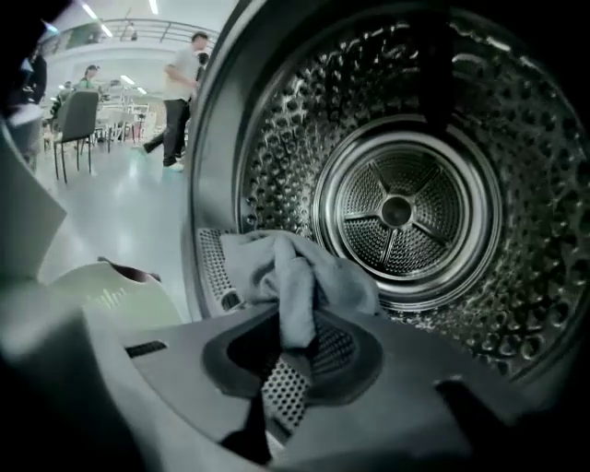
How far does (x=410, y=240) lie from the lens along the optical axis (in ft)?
1.086

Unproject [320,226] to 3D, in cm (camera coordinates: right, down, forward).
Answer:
(9.9, -3.0, 52.6)

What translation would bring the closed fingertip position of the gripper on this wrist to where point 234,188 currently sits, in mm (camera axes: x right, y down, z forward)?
(-105, -138, 133)

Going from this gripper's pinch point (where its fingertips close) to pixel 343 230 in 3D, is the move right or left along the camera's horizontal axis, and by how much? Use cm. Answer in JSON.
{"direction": "right", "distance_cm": 18.7}

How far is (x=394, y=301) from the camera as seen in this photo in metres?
0.336

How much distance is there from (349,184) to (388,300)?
0.406 meters

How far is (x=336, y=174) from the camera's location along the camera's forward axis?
0.465m

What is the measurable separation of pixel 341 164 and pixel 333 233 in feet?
0.828

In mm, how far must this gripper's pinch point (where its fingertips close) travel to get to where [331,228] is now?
436

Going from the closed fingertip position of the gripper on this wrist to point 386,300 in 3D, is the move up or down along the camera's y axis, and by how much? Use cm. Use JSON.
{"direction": "down", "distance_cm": 14.7}

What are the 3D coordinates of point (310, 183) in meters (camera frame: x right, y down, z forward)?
(0.056, -0.182, 0.482)

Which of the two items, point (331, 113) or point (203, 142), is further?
point (331, 113)

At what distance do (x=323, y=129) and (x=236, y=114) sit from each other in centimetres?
28.8

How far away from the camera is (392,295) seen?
345 millimetres

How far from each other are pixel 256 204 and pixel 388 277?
45.4cm

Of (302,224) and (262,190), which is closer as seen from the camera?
(262,190)

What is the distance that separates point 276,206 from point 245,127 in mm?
242

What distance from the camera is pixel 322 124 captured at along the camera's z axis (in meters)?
0.337

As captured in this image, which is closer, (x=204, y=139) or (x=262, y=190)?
(x=204, y=139)

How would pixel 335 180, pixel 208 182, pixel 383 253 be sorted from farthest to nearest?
pixel 335 180, pixel 383 253, pixel 208 182

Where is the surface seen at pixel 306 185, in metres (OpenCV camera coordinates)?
(0.042, -0.172, 0.475)

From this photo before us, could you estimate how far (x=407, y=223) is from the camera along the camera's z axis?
0.334 metres

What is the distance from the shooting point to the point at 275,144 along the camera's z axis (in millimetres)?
325

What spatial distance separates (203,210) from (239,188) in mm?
84

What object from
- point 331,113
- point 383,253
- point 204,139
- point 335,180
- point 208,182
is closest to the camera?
point 204,139

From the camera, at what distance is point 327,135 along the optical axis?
1.224ft

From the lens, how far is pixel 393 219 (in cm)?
36.5
